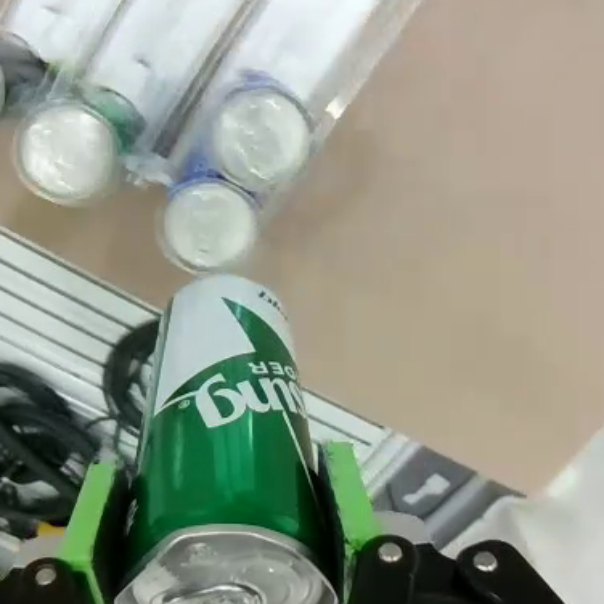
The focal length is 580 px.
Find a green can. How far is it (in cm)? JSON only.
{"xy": [225, 519], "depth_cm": 11.0}
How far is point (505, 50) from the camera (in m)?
0.38
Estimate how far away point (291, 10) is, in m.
0.36
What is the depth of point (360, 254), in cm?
45.7
